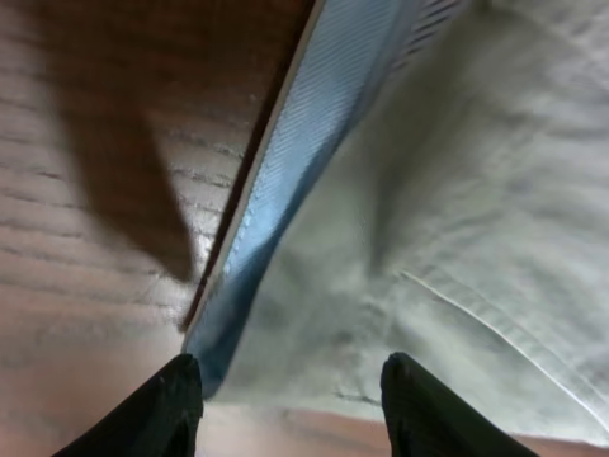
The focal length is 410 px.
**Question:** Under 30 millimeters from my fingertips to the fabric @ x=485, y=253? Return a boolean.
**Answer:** False

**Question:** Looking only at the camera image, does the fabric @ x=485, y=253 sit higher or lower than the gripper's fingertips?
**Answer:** Higher

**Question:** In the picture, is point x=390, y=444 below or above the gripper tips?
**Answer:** Below

